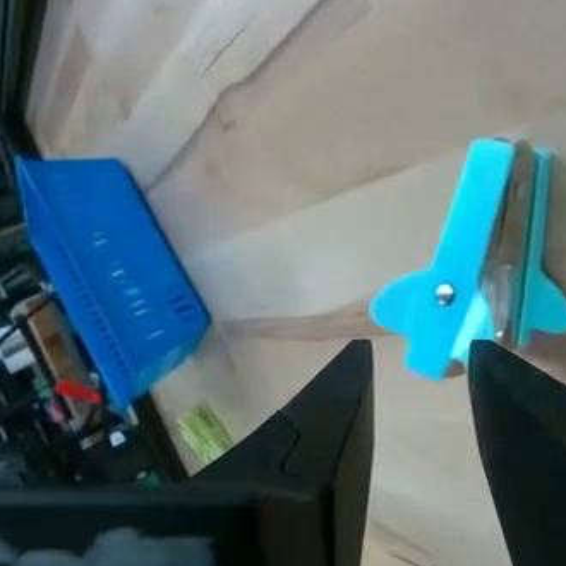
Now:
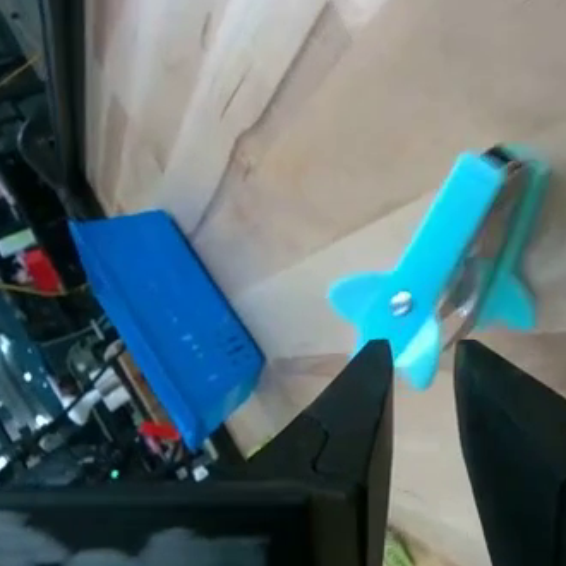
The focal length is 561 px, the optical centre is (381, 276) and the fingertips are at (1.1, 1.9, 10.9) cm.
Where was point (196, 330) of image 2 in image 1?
[141, 285]
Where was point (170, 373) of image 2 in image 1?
[116, 329]
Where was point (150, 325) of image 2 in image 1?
[94, 274]
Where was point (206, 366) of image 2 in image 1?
[148, 323]
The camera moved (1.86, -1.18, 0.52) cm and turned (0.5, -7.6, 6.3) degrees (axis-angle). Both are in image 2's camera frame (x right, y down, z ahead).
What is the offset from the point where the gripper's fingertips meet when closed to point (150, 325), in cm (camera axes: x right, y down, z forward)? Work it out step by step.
In image 1: (94, 274)
Lens distortion: small
With the camera's turn undone = (94, 274) rotated by (-0.5, 7.6, -6.3) degrees = (184, 305)
Disparity in x = 184 − 150 = 34 px
Pixels from centre = 184 − 381 = -197 px
Depth = (focal length × move right − pixels from centre × move ahead) / disparity = (561 × 1.86 − (-197) × 0.52) / 34 = (1043.46 − (-102.44)) / 34 = 1145.9 / 34 = 33.7 cm
Right of the camera = (x − centre x) × depth / focal length = (150 − 381) × 33.7 / 561 = -13.9 cm
Down from the camera = (y − centre y) × depth / focal length = (325 − 276) × 33.7 / 561 = 2.9 cm
From the fingertips = (right, down, depth) − fingertips = (-13.9, 2.9, 33.7) − (1.1, 1.9, 10.9) = (-15.0, 1.0, 22.8) cm
Between the fingers? no
